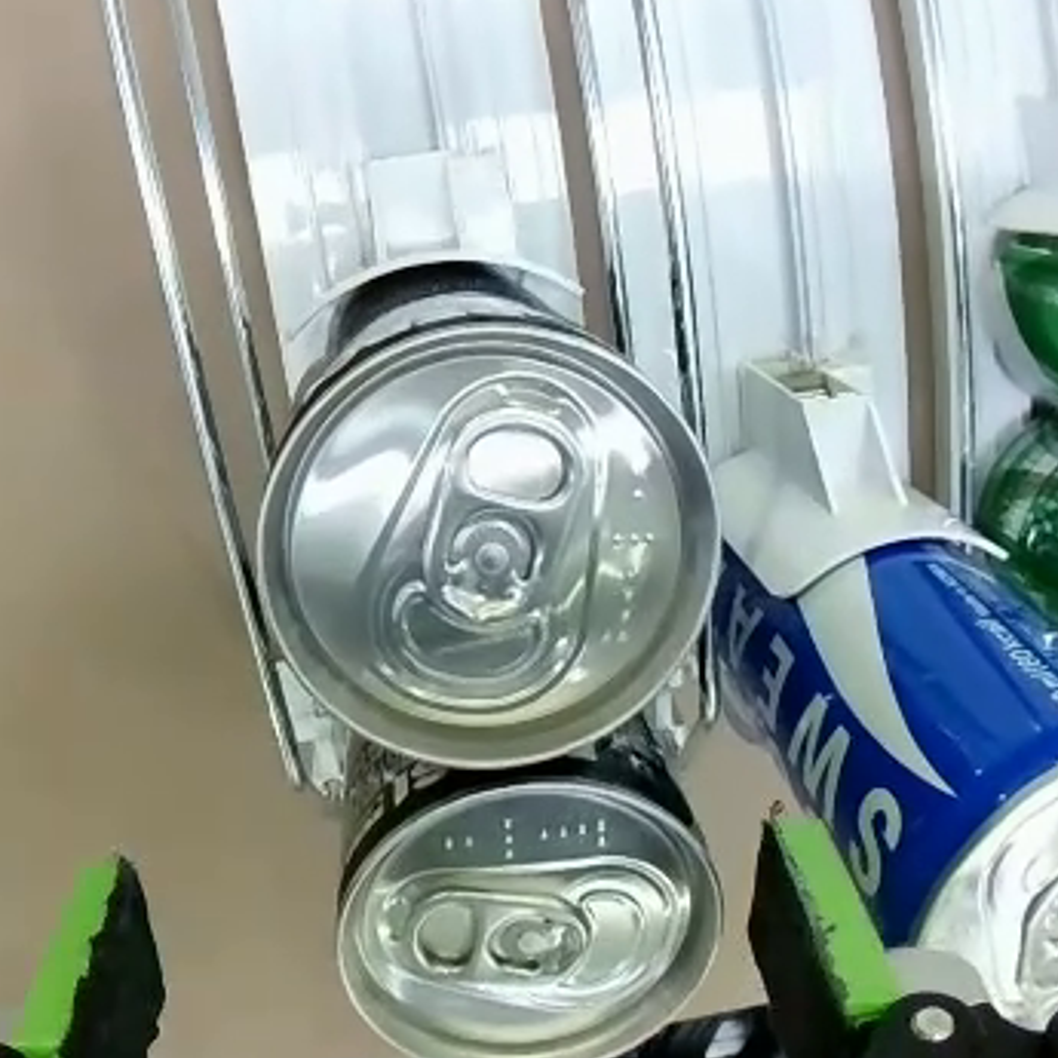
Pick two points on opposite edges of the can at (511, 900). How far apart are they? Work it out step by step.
True size ≈ 5.0 cm
Opposite edges: (341, 911), (717, 887)
Apparent size = √((717 − 341)² + (911 − 887)²) = 377 px
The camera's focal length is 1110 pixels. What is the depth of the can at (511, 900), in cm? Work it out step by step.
Distance from the camera = focal length × true size / apparent size = 1110 × 5.0 / 377 = 14.7 cm
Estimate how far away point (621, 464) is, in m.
0.117
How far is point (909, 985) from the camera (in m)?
0.101
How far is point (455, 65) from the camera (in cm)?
20.9
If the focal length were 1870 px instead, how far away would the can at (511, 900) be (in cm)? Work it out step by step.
Distance from the camera = focal length × true size / apparent size = 1870 × 5.0 / 377 = 24.8 cm
